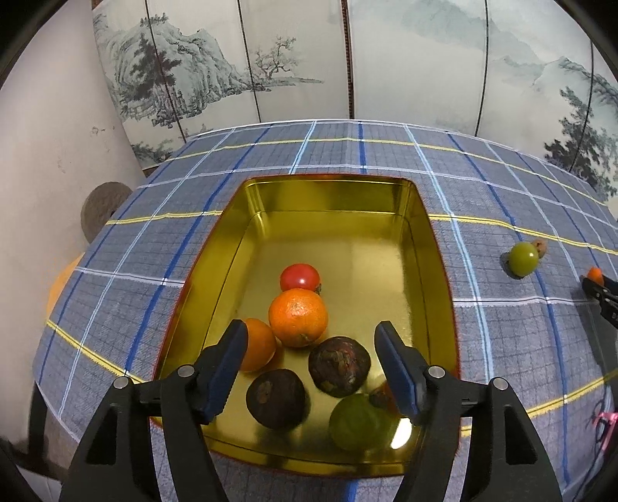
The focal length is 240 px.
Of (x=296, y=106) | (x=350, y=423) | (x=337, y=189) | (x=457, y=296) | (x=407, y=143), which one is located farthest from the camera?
(x=296, y=106)

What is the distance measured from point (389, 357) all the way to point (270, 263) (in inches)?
6.14

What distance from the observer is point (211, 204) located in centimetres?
30.1

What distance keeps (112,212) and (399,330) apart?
1.68 meters

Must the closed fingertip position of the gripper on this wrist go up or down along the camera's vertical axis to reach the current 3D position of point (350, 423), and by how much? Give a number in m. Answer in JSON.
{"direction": "down", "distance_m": 0.053}

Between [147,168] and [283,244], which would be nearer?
[283,244]

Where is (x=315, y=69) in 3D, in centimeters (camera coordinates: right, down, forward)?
(2.3, -71.0, 66.9)

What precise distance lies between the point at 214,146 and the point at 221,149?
4.3cm

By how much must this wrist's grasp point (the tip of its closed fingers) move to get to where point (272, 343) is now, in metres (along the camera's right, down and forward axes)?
(-0.024, 0.021, 0.019)

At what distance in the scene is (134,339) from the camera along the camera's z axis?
0.18 metres

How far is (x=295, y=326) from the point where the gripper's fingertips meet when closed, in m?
0.02

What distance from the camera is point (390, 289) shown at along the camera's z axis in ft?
0.63

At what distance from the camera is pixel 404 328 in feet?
0.55

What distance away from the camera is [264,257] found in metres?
0.23

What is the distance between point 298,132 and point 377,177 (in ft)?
1.00

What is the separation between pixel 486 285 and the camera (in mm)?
180

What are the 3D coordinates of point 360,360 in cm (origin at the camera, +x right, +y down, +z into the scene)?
(3.2, 6.2, 13.6)

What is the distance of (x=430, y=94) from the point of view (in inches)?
23.68

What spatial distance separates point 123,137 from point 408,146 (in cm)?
175.1

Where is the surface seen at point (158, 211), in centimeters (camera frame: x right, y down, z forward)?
(-23.6, -7.7, 31.3)

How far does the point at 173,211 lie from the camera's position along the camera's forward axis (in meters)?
0.31

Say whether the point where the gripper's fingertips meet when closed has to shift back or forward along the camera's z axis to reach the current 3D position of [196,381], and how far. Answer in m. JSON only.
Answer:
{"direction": "back", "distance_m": 0.063}

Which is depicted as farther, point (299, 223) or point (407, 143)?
point (407, 143)

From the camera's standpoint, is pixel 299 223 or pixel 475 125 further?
pixel 475 125

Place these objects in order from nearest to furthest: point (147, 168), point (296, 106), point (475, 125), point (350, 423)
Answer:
1. point (350, 423)
2. point (475, 125)
3. point (296, 106)
4. point (147, 168)

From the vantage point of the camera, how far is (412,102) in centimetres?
64.7

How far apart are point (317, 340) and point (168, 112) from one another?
1.44 metres
